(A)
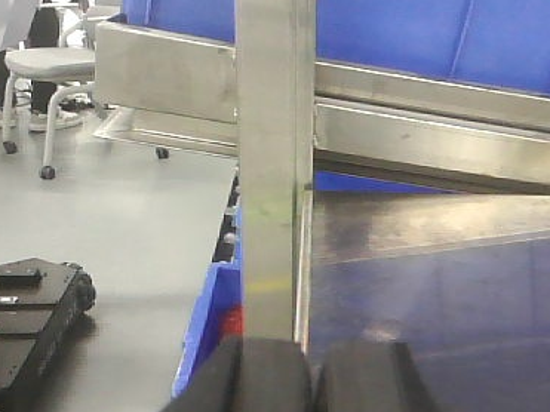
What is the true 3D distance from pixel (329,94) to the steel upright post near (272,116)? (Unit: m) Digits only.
0.07

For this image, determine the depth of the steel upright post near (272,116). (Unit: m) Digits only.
0.61

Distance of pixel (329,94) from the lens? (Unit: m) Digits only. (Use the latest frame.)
0.65

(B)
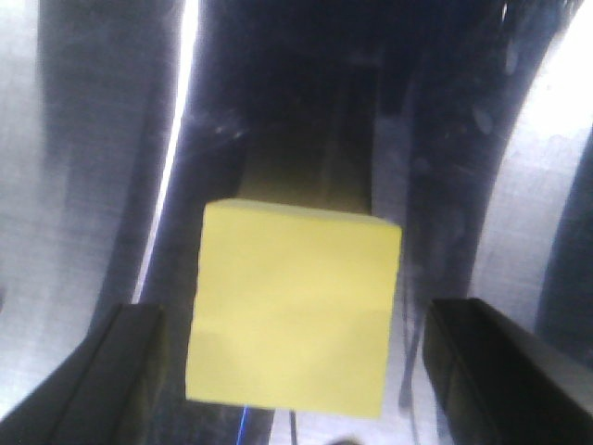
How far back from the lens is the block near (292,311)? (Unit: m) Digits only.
0.14

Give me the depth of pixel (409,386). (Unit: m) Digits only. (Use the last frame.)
0.20

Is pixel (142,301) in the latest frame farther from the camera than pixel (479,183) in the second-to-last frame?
no

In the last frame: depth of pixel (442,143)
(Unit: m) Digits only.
0.19

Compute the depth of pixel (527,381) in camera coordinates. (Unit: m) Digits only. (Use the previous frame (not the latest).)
0.34

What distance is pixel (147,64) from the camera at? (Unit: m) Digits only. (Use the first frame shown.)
0.65

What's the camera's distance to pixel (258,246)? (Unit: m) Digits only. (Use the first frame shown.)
0.65

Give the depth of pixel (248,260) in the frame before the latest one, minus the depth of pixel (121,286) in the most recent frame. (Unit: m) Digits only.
0.45

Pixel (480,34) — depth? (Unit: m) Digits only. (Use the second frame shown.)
0.19

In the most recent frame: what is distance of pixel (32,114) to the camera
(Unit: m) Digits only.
0.19

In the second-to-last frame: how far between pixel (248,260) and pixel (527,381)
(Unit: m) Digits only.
0.34

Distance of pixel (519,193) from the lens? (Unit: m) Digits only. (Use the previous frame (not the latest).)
0.65

